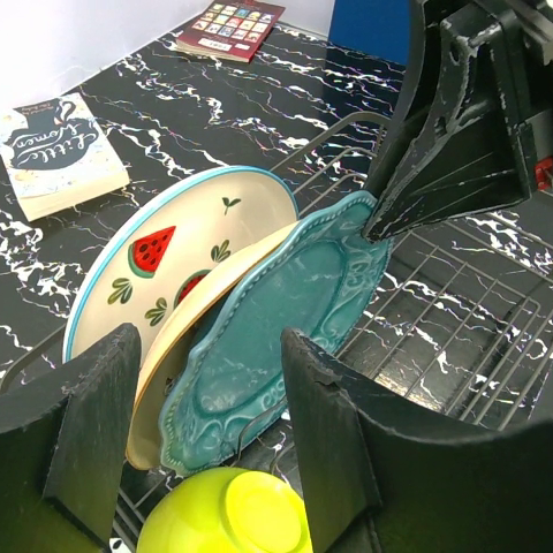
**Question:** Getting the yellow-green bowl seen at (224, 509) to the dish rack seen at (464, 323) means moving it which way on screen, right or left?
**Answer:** Right.

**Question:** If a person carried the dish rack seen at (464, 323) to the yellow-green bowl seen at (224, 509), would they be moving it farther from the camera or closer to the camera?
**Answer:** Closer.

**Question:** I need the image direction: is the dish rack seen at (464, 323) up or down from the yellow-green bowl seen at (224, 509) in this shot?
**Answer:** Up.

